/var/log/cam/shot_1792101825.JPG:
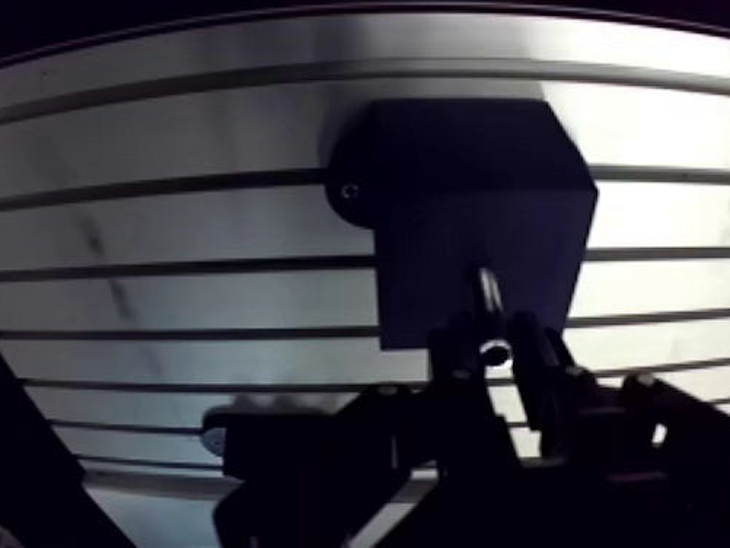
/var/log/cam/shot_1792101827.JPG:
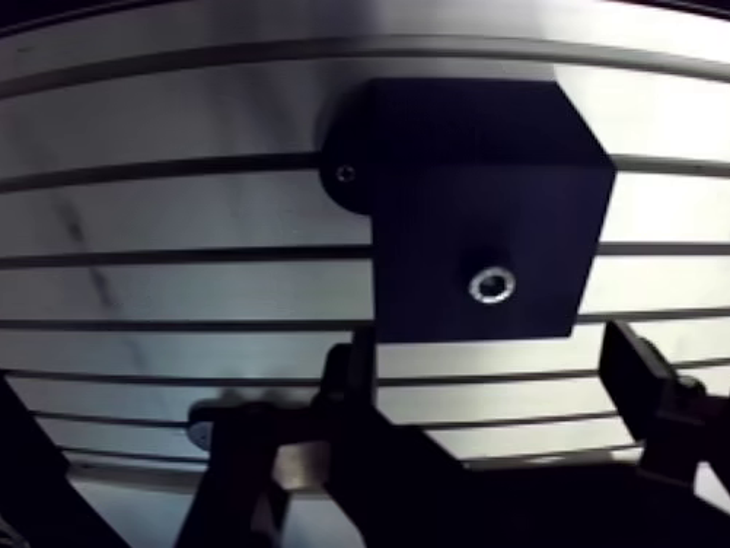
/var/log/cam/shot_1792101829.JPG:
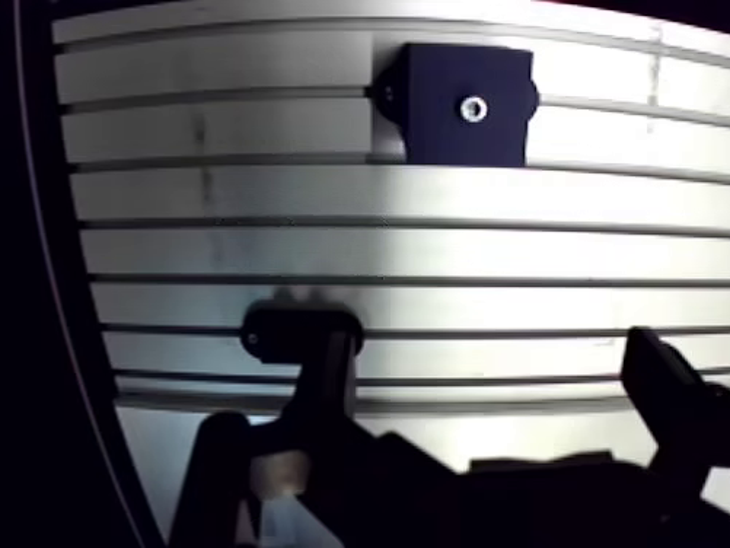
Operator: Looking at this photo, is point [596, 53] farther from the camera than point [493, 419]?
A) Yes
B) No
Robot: B
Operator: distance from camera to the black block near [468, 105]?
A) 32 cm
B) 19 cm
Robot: A
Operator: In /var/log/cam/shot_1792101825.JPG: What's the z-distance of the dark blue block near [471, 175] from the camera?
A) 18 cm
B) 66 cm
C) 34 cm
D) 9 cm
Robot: A
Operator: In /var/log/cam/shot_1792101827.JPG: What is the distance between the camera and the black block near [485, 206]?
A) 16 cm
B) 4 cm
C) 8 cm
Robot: A
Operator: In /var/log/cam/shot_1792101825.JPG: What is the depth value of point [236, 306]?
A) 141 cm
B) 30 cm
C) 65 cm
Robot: B
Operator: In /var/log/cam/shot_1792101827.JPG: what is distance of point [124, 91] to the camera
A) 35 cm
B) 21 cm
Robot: B
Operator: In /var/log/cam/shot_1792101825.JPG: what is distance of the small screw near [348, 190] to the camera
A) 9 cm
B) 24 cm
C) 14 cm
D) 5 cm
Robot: B
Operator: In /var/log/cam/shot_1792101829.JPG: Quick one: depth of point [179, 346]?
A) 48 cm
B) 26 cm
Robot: A
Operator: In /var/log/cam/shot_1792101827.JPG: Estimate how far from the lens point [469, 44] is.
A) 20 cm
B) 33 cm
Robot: A
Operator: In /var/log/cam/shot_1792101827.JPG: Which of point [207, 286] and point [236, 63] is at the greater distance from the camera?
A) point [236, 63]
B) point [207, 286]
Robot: B
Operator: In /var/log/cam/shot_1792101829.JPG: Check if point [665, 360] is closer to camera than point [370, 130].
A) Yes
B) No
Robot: A
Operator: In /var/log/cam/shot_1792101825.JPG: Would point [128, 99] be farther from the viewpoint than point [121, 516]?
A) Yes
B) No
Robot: B
